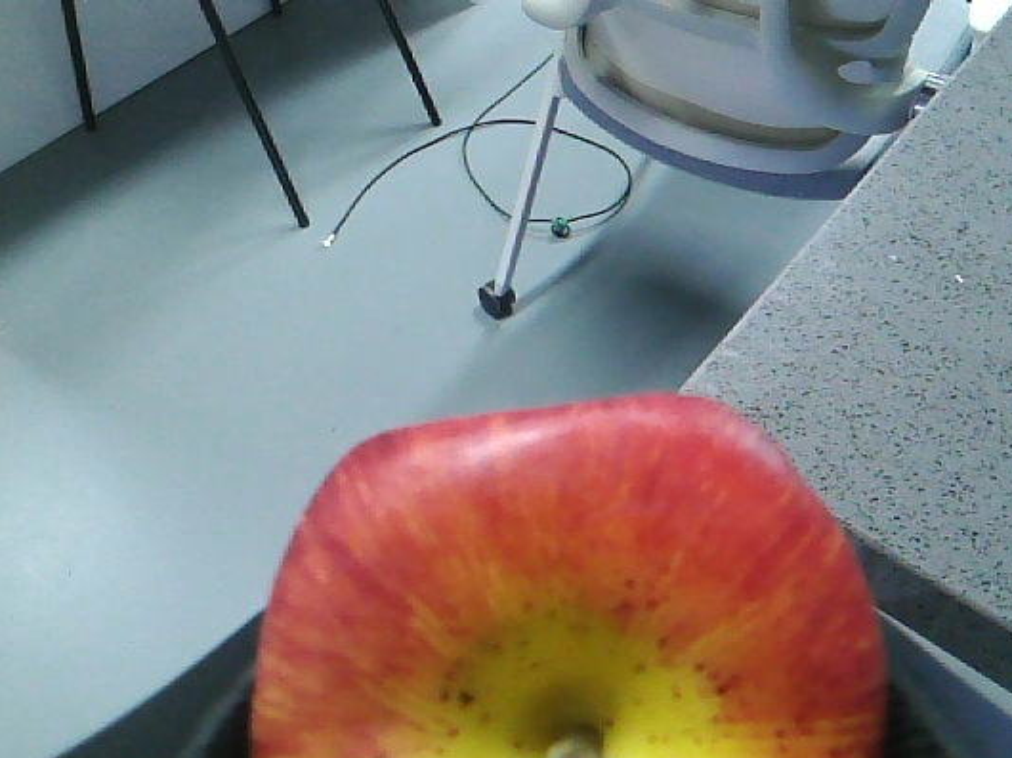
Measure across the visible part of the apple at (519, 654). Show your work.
Physical size ≈ 6.0 cm
Edges: (258, 654), (883, 654)
Apparent size = 883 - 258 = 625 px
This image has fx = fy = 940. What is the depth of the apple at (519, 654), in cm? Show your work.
Distance = focal length * physical size / apparent size = 940 * 6.0 / 625 = 9.0 cm
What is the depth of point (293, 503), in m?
1.316
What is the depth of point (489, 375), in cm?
145.2
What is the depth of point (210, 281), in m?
1.545
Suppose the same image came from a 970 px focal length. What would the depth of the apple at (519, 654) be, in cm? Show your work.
Distance = focal length * physical size / apparent size = 970 * 6.0 / 625 = 9.3 cm
